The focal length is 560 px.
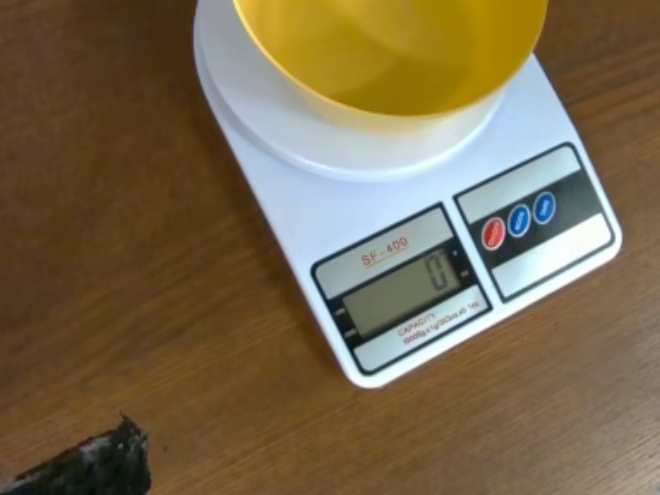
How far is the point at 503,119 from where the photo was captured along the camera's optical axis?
260 mm

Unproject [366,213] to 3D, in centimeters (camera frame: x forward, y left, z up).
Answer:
(25.2, -1.7, 1.5)

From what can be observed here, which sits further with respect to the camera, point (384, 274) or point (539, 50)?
point (539, 50)

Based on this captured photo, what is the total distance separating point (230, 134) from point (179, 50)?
6.3cm

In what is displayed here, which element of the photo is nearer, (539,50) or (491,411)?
(491,411)

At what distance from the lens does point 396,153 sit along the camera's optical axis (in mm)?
243

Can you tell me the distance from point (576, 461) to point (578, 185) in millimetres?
136

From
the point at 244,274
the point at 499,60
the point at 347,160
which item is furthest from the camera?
the point at 244,274

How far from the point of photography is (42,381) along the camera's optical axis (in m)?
0.26

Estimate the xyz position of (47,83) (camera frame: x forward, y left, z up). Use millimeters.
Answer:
(286, 131, 77)

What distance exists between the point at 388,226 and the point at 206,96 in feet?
0.33

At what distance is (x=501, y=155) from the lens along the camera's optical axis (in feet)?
0.84

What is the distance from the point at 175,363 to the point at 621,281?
0.730 feet

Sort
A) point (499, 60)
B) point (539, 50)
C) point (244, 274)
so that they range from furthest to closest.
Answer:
point (539, 50) > point (244, 274) > point (499, 60)

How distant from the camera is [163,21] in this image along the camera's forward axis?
0.962 feet

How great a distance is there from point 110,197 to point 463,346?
18.0 centimetres

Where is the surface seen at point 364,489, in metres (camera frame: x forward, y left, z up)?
(0.252, -0.016, -0.111)

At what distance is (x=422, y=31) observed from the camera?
24.3 centimetres

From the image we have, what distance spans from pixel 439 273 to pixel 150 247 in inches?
5.28

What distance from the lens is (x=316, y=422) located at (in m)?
0.26

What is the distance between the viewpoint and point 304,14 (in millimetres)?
243

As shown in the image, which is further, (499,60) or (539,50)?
(539,50)

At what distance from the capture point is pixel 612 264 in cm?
27.2
